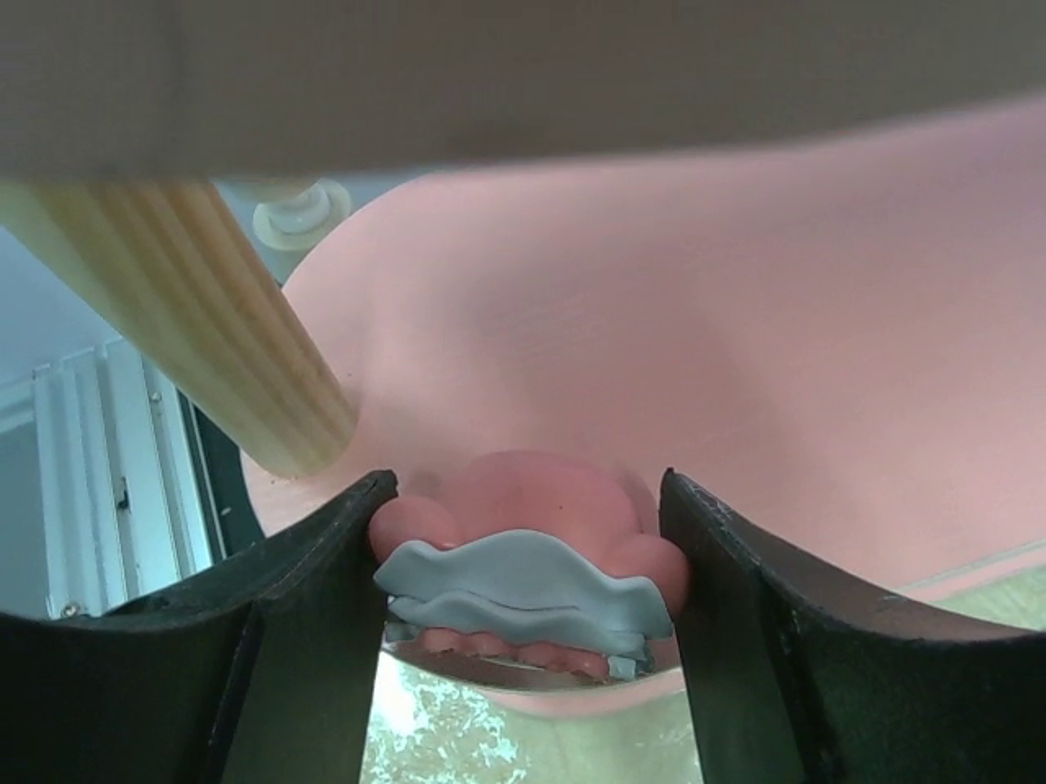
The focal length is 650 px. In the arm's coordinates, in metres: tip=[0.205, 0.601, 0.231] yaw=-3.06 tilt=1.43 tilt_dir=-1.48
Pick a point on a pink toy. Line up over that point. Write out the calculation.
Pink toy: pixel (558, 497)
Spot straight below the gripper: (535, 510)
Gap right in the image ≈ 0.008 m
Gap up in the image ≈ -0.016 m, after correcting for the viewing angle (in raw pixels, the point is above the landing spot)
Image right, in the arm's axes = (cos(yaw), sin(yaw)) = (cos(-3.06), sin(-3.06)) = (-0.997, -0.082)
Image up, in the arm's axes = (-sin(yaw), cos(yaw)) = (0.082, -0.997)
Move = gap right × image right + gap up × image up = 0.008 × (-0.997, -0.082) + (-0.016) × (0.082, -0.997) = (-0.009, 0.015) m
New position = tip + move = (0.205, 0.601) + (-0.009, 0.015) = (0.196, 0.616) m
Distance to move = √((-0.009)² + 0.015²) = 0.017 m
Lined up already (within 0.02 m)? 0.017 < 0.02, so yes
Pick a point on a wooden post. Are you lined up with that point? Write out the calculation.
Wooden post: pixel (157, 257)
Spot straight below the gripper: (535, 510)
Gap right in the image ≈ -0.056 m
Gap up in the image ≈ 0.012 m
Image right, in the arm's axes = (cos(yaw), sin(yaw)) = (cos(-3.06), sin(-3.06)) = (-0.997, -0.082)
Image up, in the arm's axes = (-sin(yaw), cos(yaw)) = (0.082, -0.997)
Move = gap right × image right + gap up × image up = -0.056 × (-0.997, -0.082) + 0.012 × (0.082, -0.997) = (0.057, -0.007) m
New position = tip + move = (0.205, 0.601) + (0.057, -0.007) = (0.262, 0.594) m
Distance to move = √(0.057² + (-0.007)²) = 0.057 m
Lined up (within 0.02 m)? 0.057 ≥ 0.02, so no
